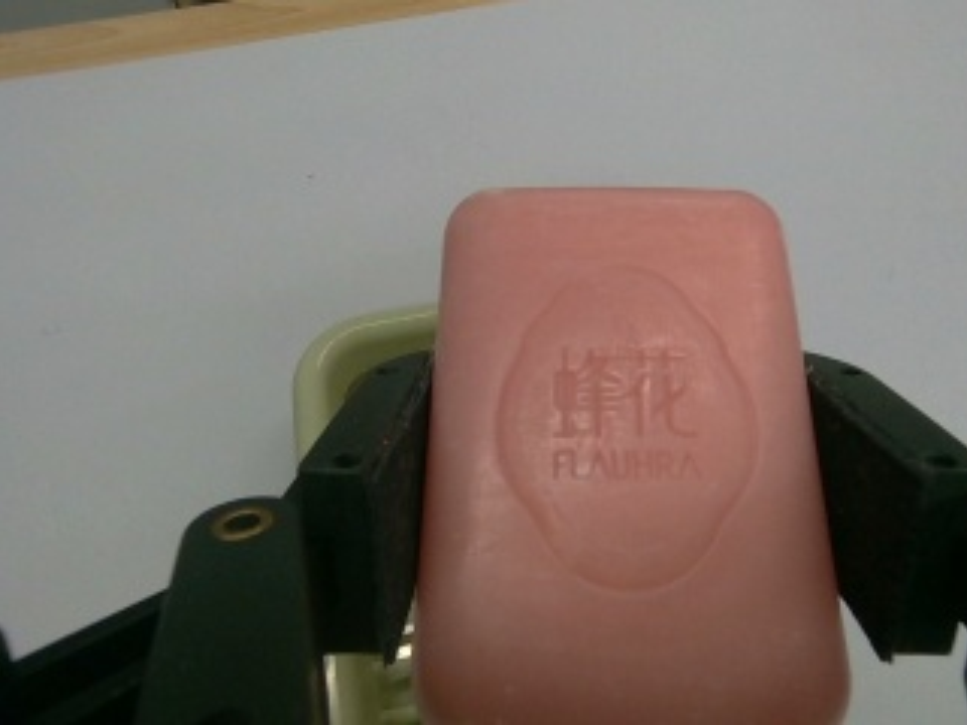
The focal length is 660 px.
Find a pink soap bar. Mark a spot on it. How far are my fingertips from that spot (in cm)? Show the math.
Where the fingertips would meet: pixel (597, 406), depth ≈ 11.4 cm
Pink soap bar: pixel (627, 602), depth ≈ 6.7 cm
Forward = object depth - fingertip depth = 6.7 - 11.4 = -4.7 cm
Right of the fingertips ≈ -0.1 cm
Down from the fingertips ≈ 1.7 cm
Total distance = √(forward² + right² + down²) = √((-4.7)² + (-0.1)² + 1.7²) = 5.0 cm
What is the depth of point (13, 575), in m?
0.167
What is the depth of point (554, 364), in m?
0.076
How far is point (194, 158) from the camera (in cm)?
24.4
